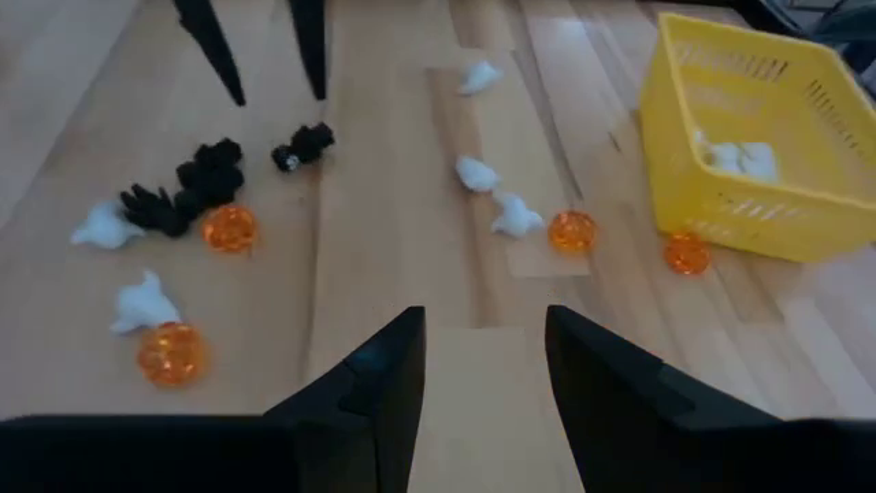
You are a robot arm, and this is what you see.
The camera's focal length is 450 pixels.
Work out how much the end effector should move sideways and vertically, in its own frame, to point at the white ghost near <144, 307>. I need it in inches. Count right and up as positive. -5.0, -1.0
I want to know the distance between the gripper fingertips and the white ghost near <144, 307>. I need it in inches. 5.6
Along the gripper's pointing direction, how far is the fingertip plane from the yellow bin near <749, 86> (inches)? 8.9
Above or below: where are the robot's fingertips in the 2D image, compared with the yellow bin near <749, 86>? below
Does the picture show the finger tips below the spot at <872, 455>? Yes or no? no
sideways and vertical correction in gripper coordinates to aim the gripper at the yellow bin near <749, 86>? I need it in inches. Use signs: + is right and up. 7.8, 2.1
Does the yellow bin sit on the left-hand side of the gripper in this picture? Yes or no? no
